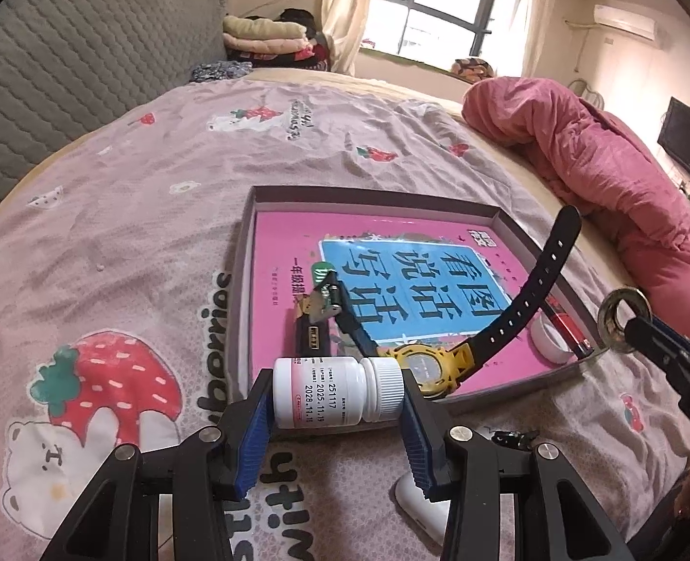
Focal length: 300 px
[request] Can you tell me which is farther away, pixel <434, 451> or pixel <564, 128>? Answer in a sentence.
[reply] Pixel <564, 128> is further.
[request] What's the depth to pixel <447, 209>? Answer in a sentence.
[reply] I'd estimate 34 centimeters.
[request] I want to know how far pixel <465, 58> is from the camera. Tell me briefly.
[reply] Estimated at 214 centimeters.
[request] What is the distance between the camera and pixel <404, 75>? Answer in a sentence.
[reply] It's roughly 233 centimeters from the lens.
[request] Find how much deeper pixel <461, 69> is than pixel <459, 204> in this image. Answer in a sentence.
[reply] Depth difference is 190 centimeters.
